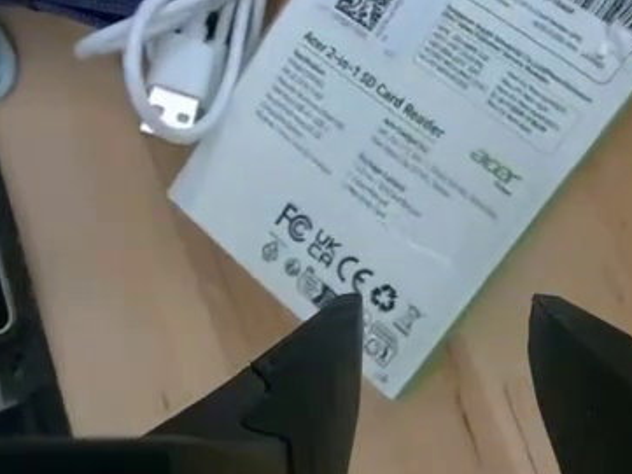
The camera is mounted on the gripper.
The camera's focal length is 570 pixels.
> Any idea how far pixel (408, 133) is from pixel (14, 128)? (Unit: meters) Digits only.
0.16
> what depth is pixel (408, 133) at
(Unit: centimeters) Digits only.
13
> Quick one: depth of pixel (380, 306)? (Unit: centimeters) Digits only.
14
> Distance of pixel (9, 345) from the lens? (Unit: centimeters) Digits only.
21
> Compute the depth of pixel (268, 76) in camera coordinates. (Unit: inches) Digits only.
6
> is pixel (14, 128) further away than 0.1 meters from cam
Yes
